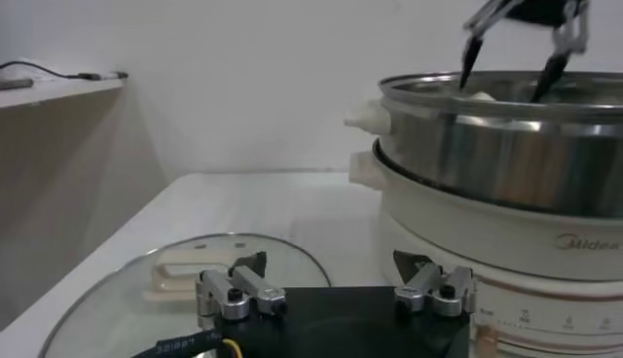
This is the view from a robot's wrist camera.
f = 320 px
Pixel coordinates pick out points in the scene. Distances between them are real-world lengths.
**Question:** How far does the spot at (209,131) sit from the spot at (423,102)? Round it. Use a full sentence.
**Answer:** As the crow flies, the spot at (423,102) to the spot at (209,131) is 22 inches.

**Question:** Tell me the distance from the camera to the spot at (42,173). Round it. Use a full sentence.
**Answer:** The spot at (42,173) sits 30 inches from the camera.

**Question:** The spot at (209,131) nearer to the lens than the spot at (423,102)?
**Answer:** no

**Question:** Guess how far the spot at (60,190) is from the lens. Round it. Use a full sentence.
**Answer:** The camera is separated from the spot at (60,190) by 31 inches.

**Question:** 4.4 inches — is the spot at (455,231) closer than that to the camera?
**Answer:** no

**Question:** Of the two, the spot at (143,332) and the spot at (302,159), which one is farther back? Use a full sentence.
**Answer:** Of the pair the spot at (143,332) and the spot at (302,159), the one farther out is the spot at (302,159).

